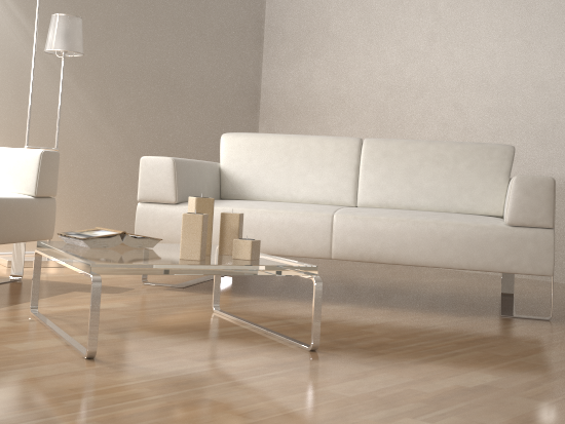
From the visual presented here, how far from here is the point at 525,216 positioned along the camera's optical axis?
360 centimetres

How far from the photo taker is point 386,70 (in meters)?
6.12

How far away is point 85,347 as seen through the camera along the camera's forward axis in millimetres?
2612

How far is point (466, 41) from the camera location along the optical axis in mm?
5744

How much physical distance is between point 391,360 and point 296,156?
1935 millimetres

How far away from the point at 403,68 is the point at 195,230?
144 inches

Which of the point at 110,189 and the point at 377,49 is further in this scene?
the point at 377,49

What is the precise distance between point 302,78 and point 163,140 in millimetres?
1186

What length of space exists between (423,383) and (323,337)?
25.9 inches

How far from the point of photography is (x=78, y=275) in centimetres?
435

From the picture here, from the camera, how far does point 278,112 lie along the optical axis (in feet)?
22.0

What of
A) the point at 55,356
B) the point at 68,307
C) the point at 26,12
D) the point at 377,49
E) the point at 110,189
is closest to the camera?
the point at 55,356

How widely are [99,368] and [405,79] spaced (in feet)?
13.5

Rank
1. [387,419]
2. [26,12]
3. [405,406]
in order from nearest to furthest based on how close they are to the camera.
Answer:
[387,419]
[405,406]
[26,12]

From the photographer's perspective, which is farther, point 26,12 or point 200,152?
point 200,152

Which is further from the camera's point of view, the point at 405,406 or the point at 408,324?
the point at 408,324

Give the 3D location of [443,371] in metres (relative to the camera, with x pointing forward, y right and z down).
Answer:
(2.58, 0.45, 0.44)

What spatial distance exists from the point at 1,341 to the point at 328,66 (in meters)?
4.21

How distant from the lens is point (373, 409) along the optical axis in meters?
2.10

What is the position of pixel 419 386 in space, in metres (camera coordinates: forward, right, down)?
(2.36, 0.35, 0.44)

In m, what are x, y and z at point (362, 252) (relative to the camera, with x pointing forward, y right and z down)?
(3.76, 0.33, 0.16)

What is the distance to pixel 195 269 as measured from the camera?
259cm

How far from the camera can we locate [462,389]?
7.73 feet
